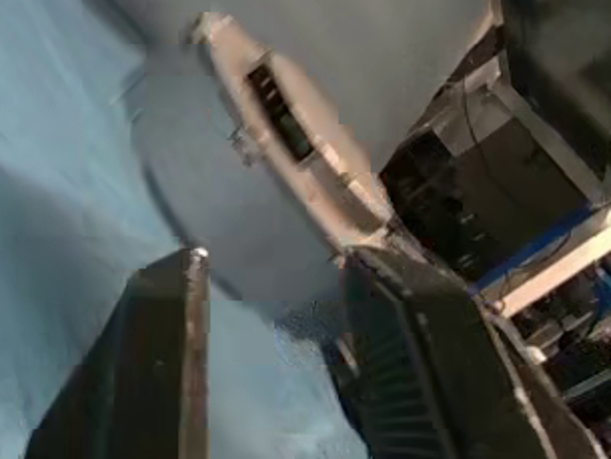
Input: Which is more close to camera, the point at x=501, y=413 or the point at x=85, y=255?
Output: the point at x=501, y=413
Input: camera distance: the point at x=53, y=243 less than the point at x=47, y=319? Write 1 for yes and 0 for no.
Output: 0
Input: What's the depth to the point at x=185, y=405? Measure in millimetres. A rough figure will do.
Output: 67 mm
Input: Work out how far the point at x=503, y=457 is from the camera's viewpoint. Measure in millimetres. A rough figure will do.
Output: 65 mm
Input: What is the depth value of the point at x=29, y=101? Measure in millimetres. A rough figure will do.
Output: 305 mm
